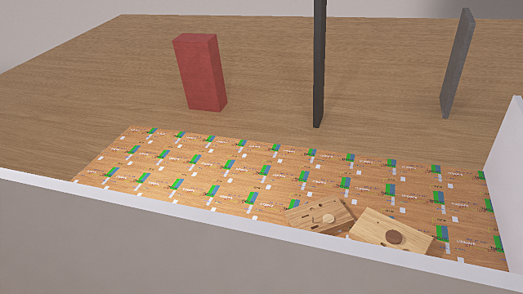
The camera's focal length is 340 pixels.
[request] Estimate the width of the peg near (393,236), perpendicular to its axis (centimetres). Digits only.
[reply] 4.9
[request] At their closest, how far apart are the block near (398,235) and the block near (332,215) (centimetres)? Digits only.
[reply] 1.0
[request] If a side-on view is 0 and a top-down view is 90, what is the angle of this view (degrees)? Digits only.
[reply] 37
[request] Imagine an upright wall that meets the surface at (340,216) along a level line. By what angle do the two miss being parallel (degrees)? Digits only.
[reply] 90
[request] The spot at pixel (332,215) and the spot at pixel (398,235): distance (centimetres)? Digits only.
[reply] 20.7
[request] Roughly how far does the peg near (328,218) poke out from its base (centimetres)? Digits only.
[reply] 0.7
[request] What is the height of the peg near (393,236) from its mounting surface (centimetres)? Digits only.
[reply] 0.9
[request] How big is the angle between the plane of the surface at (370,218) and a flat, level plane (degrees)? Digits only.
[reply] 0
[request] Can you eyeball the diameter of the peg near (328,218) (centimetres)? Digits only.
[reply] 3.8
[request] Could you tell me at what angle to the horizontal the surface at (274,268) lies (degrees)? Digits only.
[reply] 90
